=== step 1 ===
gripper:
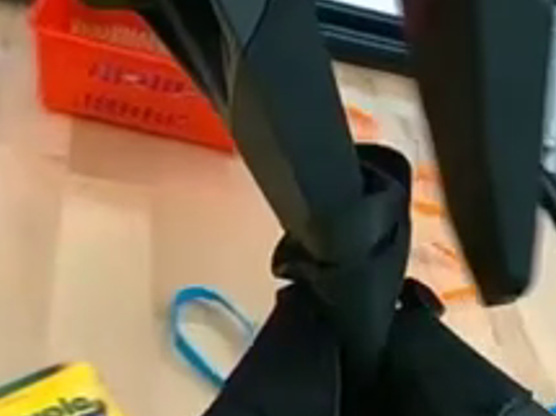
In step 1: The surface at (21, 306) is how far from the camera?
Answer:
It's 403 mm away.
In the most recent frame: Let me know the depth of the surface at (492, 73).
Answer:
Approximately 116 mm.
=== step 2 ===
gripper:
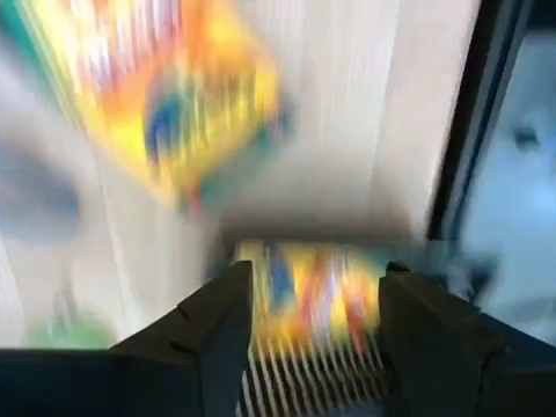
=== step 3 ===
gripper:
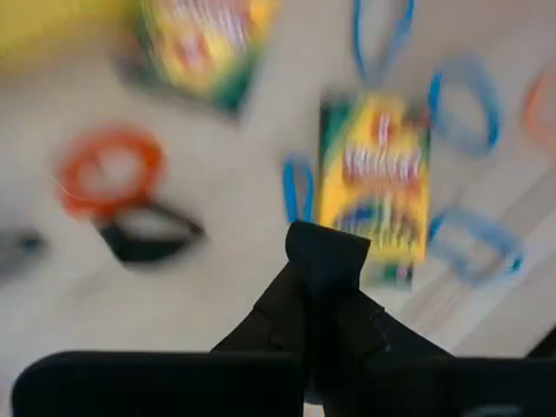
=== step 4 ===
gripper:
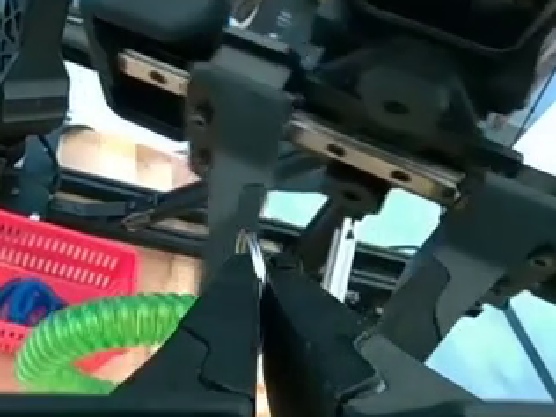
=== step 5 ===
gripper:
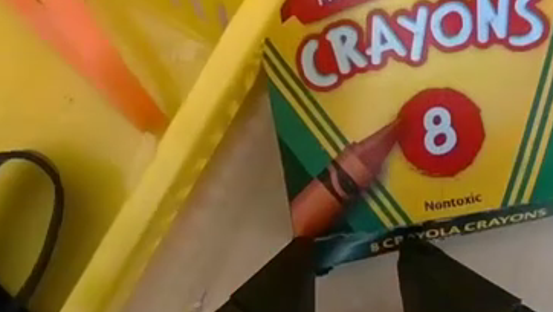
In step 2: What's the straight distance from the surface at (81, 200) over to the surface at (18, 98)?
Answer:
The distance is about 48 mm.
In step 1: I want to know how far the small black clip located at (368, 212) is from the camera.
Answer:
Approximately 99 mm.
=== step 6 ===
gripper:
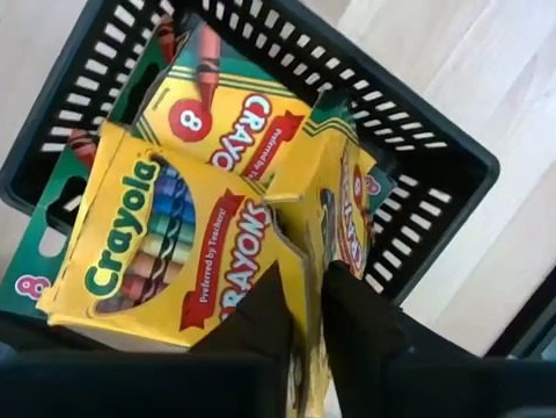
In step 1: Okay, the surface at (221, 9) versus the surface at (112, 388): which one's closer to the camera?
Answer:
Closer: the surface at (221, 9)
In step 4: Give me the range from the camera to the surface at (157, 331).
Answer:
It's roughly 110 mm from the lens.
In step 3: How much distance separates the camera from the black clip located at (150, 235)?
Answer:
Maybe 212 mm.
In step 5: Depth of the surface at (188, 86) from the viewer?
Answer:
It's 121 mm away.
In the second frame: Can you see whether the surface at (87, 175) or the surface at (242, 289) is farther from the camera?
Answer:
The surface at (87, 175) is the farther one.
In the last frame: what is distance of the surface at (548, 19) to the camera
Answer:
Depth: 190 mm.
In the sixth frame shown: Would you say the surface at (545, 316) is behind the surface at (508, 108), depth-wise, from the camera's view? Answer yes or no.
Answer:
Yes
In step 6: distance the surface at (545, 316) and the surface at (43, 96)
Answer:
It comes to 291 mm.
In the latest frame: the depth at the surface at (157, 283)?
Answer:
The depth is 124 mm.
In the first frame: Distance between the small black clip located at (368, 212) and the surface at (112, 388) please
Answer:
Straight line: 302 mm.
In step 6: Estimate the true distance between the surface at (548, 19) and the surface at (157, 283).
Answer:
They're about 222 mm apart.
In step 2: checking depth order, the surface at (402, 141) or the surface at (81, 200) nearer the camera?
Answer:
The surface at (81, 200), it seems.
